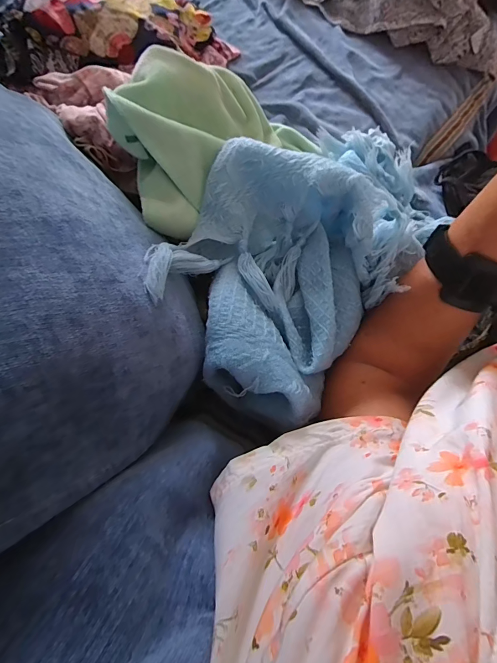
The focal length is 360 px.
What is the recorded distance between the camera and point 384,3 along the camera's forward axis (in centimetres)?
47.8

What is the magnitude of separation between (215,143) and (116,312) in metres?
0.17

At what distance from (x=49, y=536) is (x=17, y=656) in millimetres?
38

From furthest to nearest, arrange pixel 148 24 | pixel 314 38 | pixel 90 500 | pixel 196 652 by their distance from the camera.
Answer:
pixel 314 38
pixel 148 24
pixel 90 500
pixel 196 652

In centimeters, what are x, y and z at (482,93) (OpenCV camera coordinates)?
(33.5, -34.1, 51.7)

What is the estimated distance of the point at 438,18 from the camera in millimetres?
462

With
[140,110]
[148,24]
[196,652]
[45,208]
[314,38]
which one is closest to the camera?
[196,652]

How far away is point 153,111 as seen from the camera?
26.3 centimetres

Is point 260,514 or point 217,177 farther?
point 217,177

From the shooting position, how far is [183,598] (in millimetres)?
169

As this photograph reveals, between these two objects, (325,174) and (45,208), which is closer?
(45,208)

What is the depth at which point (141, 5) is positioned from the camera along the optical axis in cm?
42.1

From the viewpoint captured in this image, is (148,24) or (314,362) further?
(148,24)

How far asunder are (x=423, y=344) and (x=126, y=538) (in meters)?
0.23

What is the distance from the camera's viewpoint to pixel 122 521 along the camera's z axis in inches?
6.82

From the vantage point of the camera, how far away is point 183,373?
0.786 feet

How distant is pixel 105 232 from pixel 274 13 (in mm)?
512

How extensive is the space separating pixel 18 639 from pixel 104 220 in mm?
211

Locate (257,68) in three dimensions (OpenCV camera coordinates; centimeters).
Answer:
(1.3, -35.3, 48.4)

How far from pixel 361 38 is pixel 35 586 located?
0.68 metres

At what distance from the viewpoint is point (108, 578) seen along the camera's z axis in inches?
6.14

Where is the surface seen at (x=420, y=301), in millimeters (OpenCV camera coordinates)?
(122, -21, 255)

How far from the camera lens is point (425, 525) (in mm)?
144
